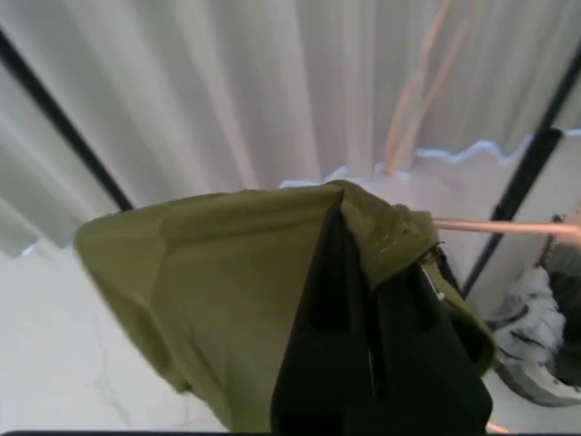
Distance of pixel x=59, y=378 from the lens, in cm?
~128.1 centimeters.
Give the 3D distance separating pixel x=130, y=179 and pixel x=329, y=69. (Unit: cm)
~77.5 centimeters.
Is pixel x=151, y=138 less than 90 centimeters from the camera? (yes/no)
No.
